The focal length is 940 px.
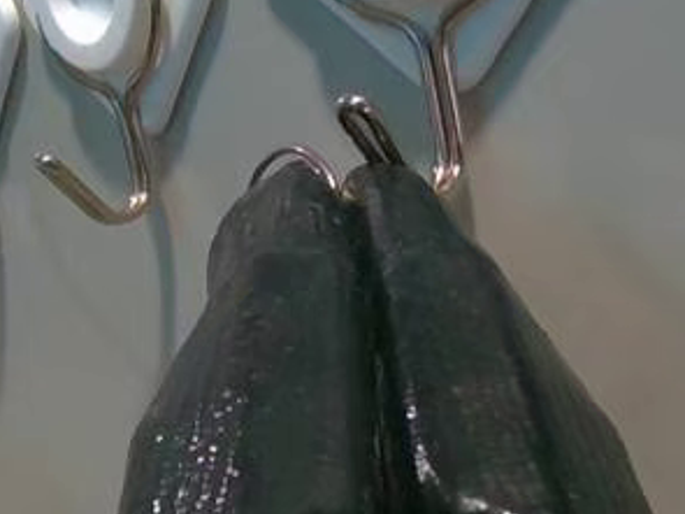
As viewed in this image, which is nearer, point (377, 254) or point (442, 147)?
point (377, 254)

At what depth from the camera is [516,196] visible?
0.368 feet

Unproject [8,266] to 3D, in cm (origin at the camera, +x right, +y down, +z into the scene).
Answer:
(-7.2, 0.2, 19.9)

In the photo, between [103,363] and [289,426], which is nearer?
[289,426]

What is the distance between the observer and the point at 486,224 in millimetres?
116

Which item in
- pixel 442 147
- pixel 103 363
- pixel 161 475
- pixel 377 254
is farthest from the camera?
pixel 103 363

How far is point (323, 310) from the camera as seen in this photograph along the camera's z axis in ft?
0.23

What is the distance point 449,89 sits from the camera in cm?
10.9

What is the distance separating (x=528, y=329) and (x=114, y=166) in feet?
0.34

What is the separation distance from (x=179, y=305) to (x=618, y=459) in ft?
0.34

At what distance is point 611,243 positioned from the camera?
0.348 feet

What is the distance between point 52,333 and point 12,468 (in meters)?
0.05

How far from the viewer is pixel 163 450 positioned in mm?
62

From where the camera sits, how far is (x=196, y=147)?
5.77 inches

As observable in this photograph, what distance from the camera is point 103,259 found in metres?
0.17

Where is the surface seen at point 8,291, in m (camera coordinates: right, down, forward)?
(-0.073, 0.008, 0.202)

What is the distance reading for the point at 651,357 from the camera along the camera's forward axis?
0.352 ft

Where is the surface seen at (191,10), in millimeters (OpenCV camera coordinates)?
(-22, -36, 132)

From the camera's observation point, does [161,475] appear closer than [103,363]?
Yes

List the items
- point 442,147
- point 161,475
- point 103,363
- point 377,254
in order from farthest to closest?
point 103,363
point 442,147
point 377,254
point 161,475

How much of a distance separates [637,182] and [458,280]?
3.5 cm
